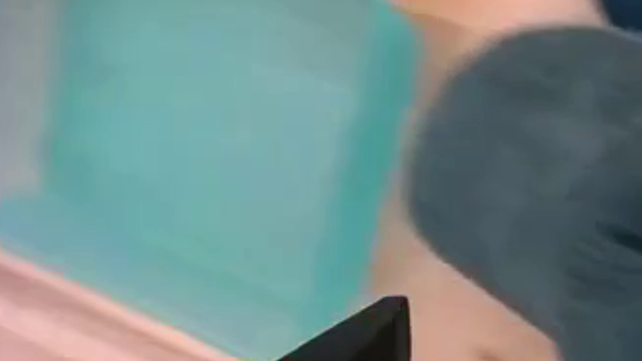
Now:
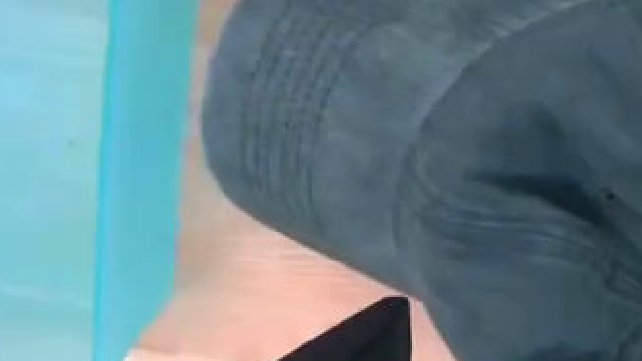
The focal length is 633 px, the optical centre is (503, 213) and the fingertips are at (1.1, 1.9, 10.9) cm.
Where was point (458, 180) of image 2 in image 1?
[588, 226]
